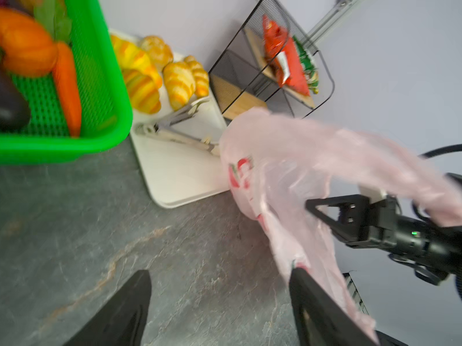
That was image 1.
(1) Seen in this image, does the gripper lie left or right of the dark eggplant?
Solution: right
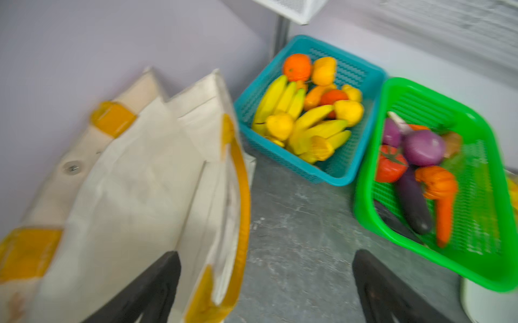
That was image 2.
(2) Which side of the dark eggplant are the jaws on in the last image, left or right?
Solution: left
